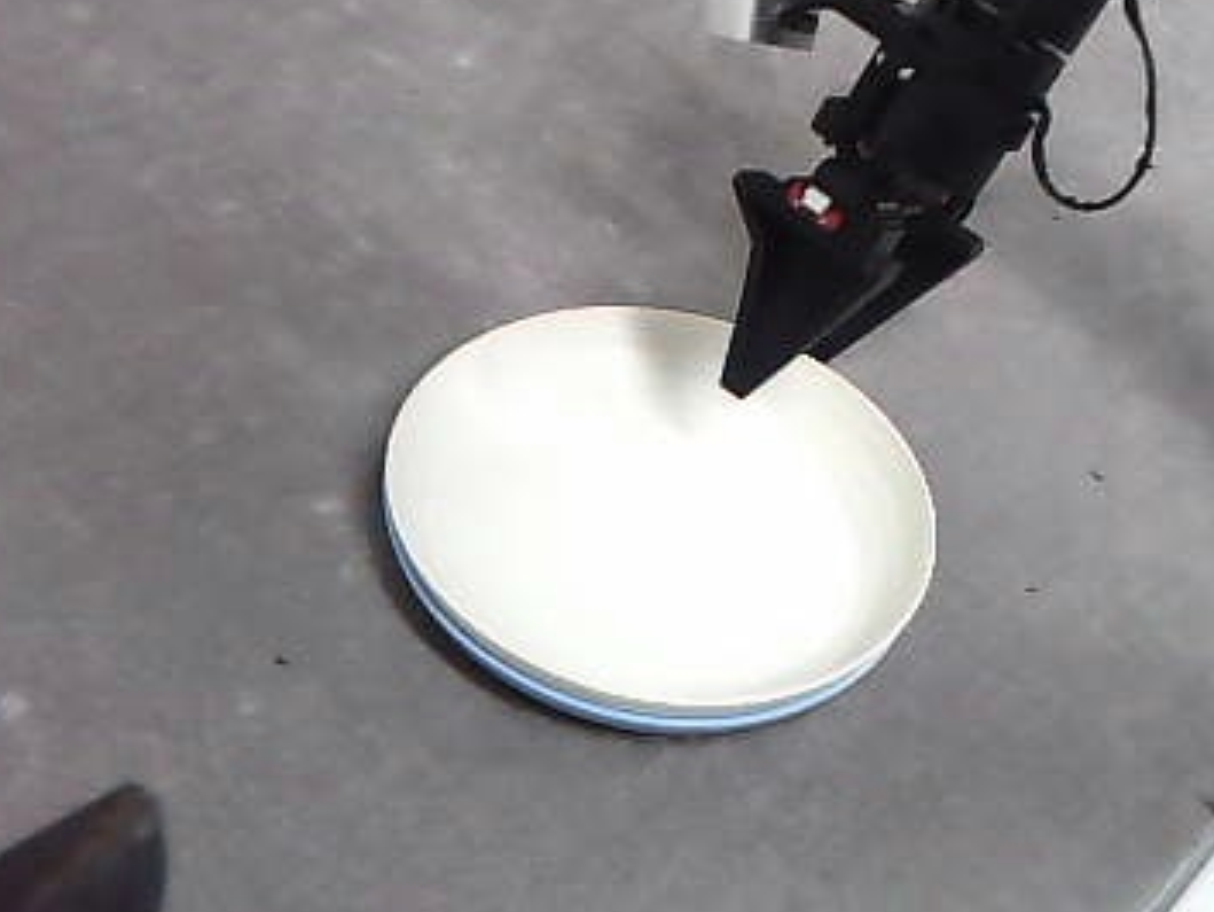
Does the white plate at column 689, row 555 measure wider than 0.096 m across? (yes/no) Yes
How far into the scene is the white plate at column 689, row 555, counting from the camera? 0.58 m
